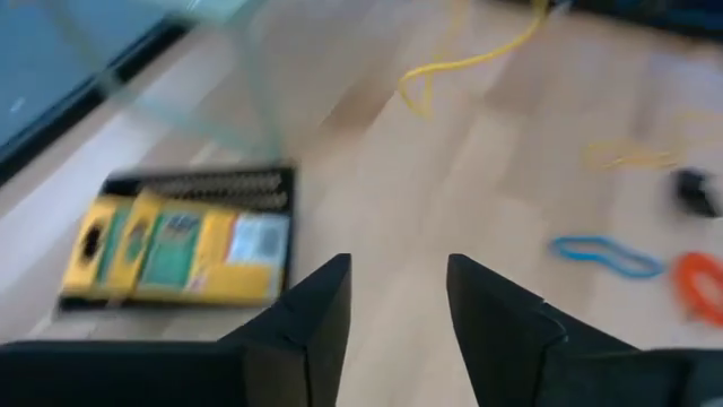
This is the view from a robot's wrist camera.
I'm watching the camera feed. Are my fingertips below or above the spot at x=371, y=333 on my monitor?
above
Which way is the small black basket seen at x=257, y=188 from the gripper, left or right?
left
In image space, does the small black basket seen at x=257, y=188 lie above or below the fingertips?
above
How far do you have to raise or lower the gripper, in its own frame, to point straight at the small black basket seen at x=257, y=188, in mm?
down 32
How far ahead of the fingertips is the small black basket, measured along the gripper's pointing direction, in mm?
188
